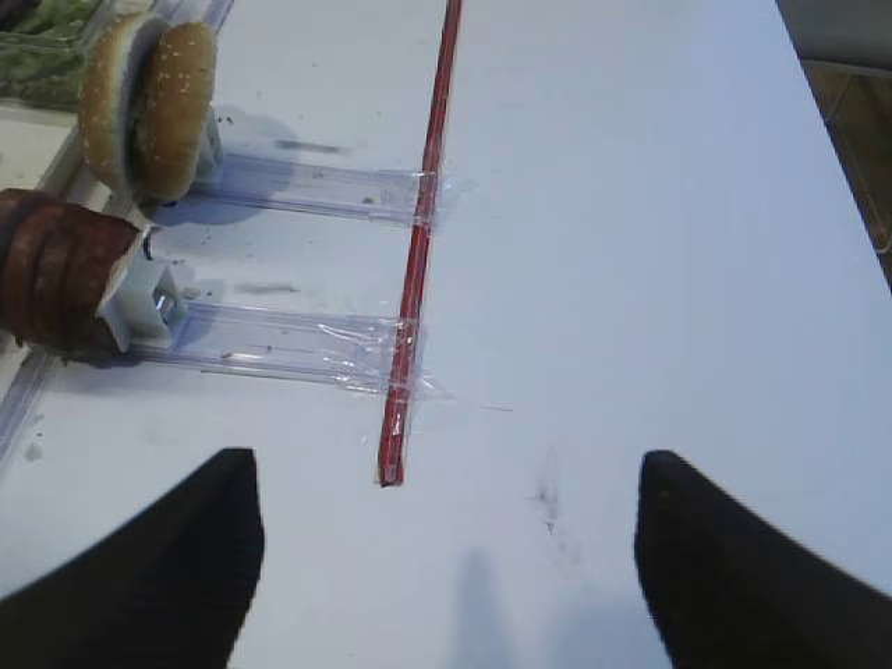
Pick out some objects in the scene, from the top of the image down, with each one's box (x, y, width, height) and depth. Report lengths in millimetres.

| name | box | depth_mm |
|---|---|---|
| dark red strip | [378, 0, 85, 486] | 302 |
| clear plastic container | [0, 0, 116, 112] | 416 |
| toy burger bun | [78, 13, 91, 181] | 302 |
| toy burger bun | [132, 22, 90, 179] | 317 |
| clear plastic strip | [190, 153, 231, 73] | 396 |
| clear plastic strip | [125, 304, 279, 89] | 333 |
| clear plastic strip | [0, 347, 56, 120] | 313 |

